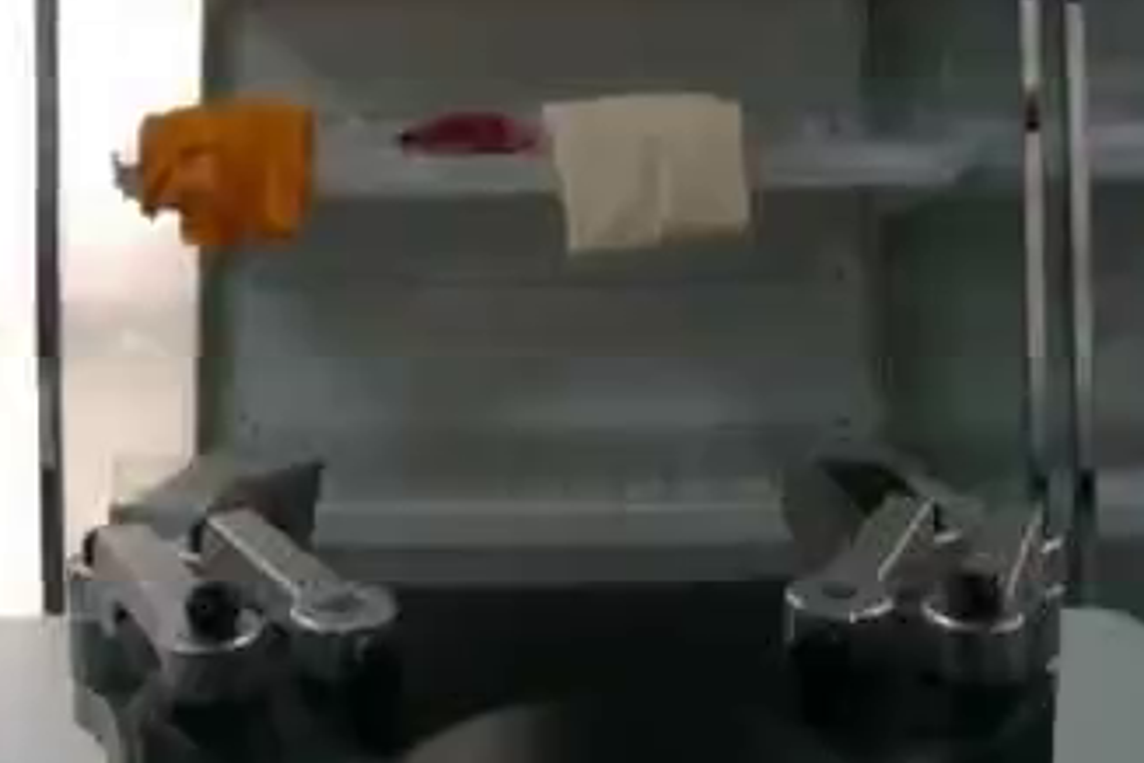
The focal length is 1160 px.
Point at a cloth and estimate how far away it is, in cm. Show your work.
Pixel: (648, 152)
Edges: (557, 180), (744, 158)
Span in pixels = √((744 − 557)² + (180 − 158)²) = 188 px
Actual span ≈ 19.2 cm
Distance from the camera = focal length × actual span ÷ span in pixels = 1160 × 19.2 ÷ 188 = 118.5 cm
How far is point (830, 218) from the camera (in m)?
1.53
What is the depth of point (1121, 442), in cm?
141.9
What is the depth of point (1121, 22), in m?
1.48
